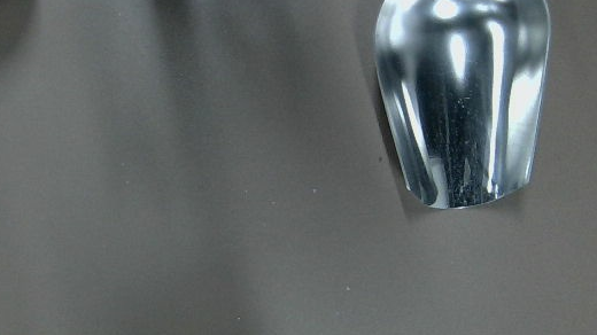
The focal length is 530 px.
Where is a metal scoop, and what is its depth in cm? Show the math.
Pixel: (464, 17)
Endpoints: (375, 43), (545, 63)
Apparent size = √((545 − 375)² + (63 − 43)²) = 171 px
Physical size ≈ 9.4 cm
Distance from the camera = focal length × physical size ÷ apparent size = 530 × 9.4 ÷ 171 = 29.1 cm
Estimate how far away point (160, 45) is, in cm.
35.2
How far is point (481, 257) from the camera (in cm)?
32.1
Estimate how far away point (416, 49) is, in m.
0.30
